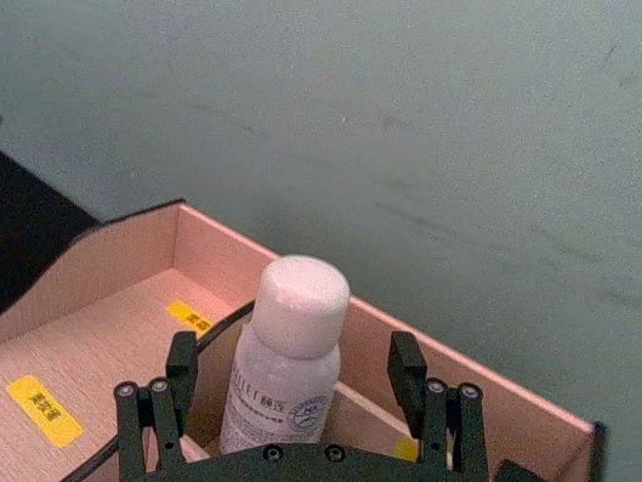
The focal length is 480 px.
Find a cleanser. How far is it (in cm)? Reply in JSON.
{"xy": [293, 355], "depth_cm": 17.8}
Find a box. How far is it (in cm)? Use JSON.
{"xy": [69, 355], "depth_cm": 26.9}
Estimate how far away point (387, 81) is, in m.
0.317
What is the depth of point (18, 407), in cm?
23.3
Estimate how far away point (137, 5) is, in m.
0.455
